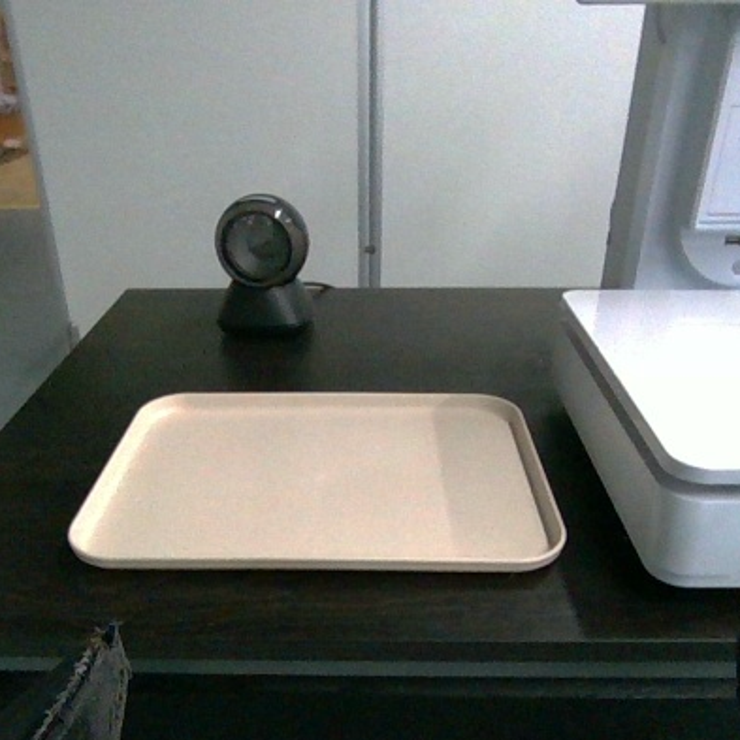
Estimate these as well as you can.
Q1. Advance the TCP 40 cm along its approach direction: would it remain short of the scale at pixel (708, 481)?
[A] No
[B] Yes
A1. [A]

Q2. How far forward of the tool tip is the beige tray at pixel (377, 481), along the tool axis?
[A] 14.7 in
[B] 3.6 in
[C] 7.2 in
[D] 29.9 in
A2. [A]

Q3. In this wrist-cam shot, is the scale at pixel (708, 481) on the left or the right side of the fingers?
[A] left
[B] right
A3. [B]

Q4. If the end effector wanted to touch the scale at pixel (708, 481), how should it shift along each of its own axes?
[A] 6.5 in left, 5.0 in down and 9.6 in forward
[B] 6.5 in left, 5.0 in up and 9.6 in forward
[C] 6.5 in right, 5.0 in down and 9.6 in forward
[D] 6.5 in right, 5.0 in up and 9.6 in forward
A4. [C]

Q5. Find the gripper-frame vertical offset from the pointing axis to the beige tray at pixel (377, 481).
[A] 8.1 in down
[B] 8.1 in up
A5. [A]

